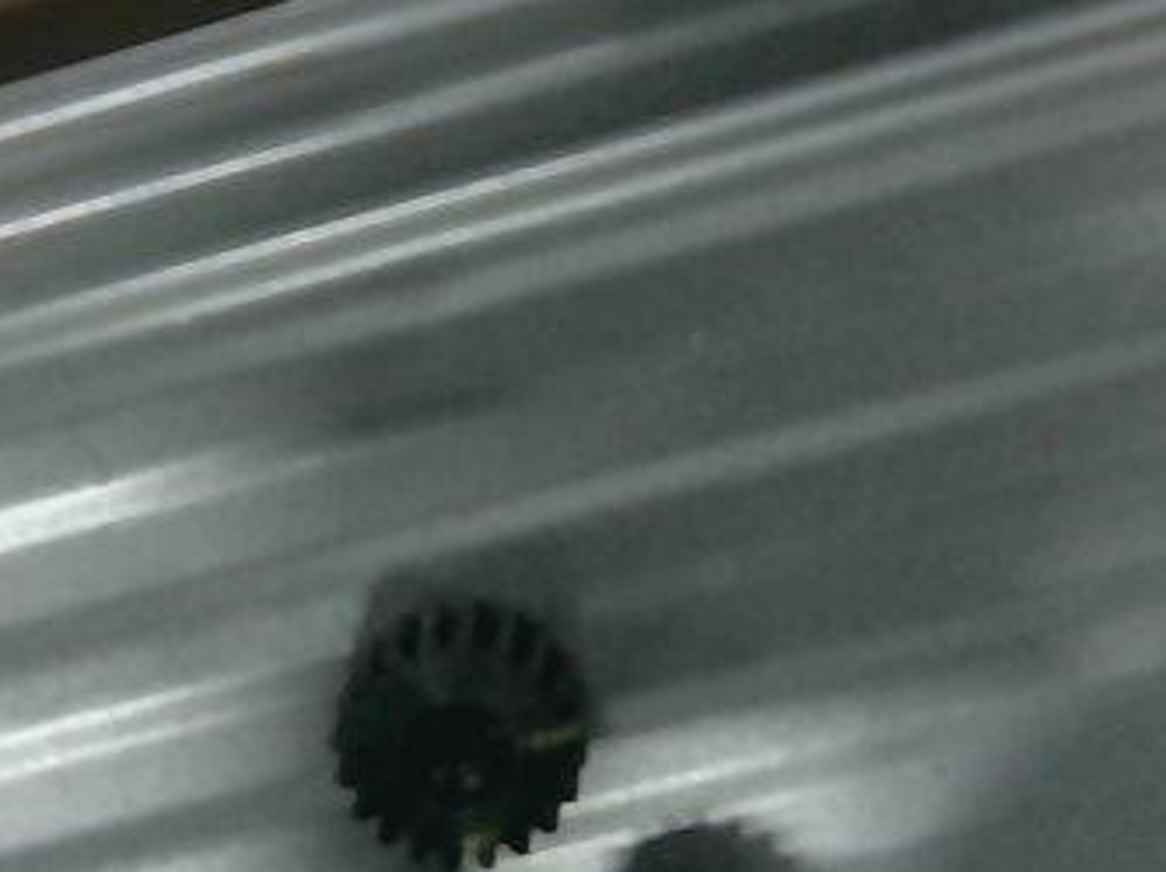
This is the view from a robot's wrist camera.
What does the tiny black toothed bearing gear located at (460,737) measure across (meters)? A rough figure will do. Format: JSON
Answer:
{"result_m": 0.02}
